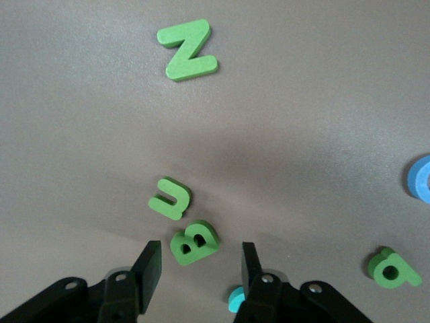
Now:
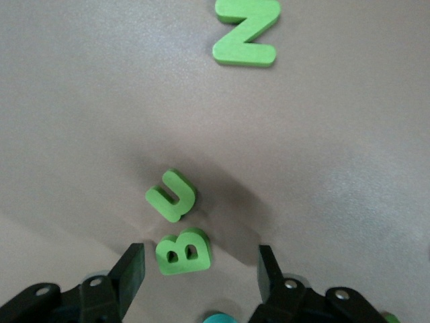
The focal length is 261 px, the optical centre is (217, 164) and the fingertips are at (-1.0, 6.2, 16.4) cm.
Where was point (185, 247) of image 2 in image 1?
[194, 237]
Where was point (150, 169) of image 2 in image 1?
[147, 182]
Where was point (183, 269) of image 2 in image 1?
[197, 256]
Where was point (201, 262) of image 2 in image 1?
[210, 246]
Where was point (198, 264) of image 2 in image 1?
[208, 249]
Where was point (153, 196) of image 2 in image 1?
[155, 203]
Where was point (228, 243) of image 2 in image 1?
[229, 226]
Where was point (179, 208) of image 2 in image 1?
[178, 207]
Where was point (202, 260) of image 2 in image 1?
[211, 245]
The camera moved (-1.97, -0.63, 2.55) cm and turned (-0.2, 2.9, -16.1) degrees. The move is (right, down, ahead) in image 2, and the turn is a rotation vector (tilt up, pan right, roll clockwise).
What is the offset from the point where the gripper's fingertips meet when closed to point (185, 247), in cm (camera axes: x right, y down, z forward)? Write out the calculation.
Match in image 1: (194, 237)
Lens distortion: small
Without the rotation = (194, 237) rotated by (0.2, -2.9, 16.1) degrees = (161, 225)
Shift in x = 161 - 185 = -24 px
Pixels from centre = 161 - 217 = -56 px
Depth = (focal length · move right - pixels from centre · move ahead) / shift = (261 · (-1.97) - (-56) · 2.55) / (-24) = (-514.17 - (-142.8)) / (-24) = -371.37 / (-24) = 15.5 cm
Right of the camera = (x - centre x) · depth / focal length = (185 - 217) · 15.5 / 261 = -1.9 cm
Down from the camera = (y - centre y) · depth / focal length = (247 - 164) · 15.5 / 261 = 4.9 cm
From the fingertips = (right, down, depth) - fingertips = (-1.9, 4.9, 15.5) - (-1.0, 6.2, 16.4) = (-0.9, -1.3, -0.9) cm
Between the fingers? maybe
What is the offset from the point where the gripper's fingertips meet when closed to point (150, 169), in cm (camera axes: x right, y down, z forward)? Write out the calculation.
Match in image 1: (147, 182)
Lens distortion: small
Without the rotation = (147, 182) rotated by (0.2, -2.9, 16.1) degrees = (131, 159)
Shift in x = 131 - 150 = -19 px
Pixels from centre = 131 - 217 = -86 px
Depth = (focal length · move right - pixels from centre · move ahead) / shift = (261 · (-1.97) - (-86) · 2.55) / (-19) = (-514.17 - (-219.3)) / (-19) = -294.87 / (-19) = 15.5 cm
Right of the camera = (x - centre x) · depth / focal length = (150 - 217) · 15.5 / 261 = -4.0 cm
Down from the camera = (y - centre y) · depth / focal length = (169 - 164) · 15.5 / 261 = 0.3 cm
From the fingertips = (right, down, depth) - fingertips = (-4.0, 0.3, 15.5) - (-1.0, 6.2, 16.4) = (-3.0, -5.9, -0.9) cm
Between the fingers? no
